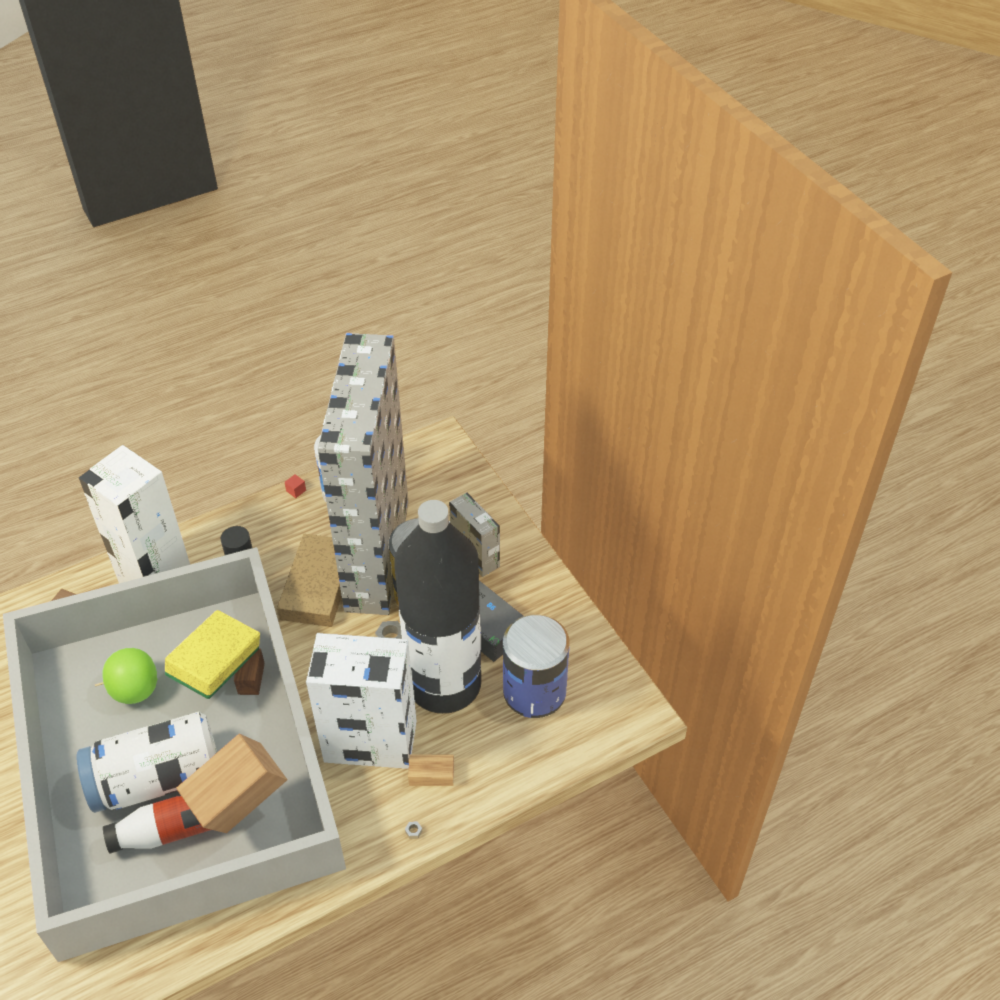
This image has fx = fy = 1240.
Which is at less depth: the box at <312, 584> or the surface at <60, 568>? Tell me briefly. Looks like the box at <312, 584>.
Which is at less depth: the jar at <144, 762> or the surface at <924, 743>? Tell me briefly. Looks like the jar at <144, 762>.
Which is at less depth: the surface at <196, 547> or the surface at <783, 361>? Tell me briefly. Looks like the surface at <783, 361>.
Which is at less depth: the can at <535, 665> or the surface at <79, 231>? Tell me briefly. Looks like the can at <535, 665>.
